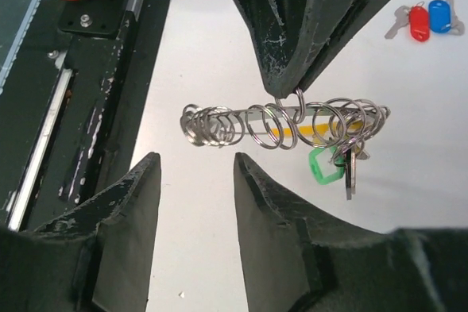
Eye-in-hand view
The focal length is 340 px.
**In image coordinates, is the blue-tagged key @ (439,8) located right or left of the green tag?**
Right.

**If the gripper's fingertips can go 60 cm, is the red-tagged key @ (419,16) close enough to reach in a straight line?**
Yes.

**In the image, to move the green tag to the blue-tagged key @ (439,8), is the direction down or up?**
Up.

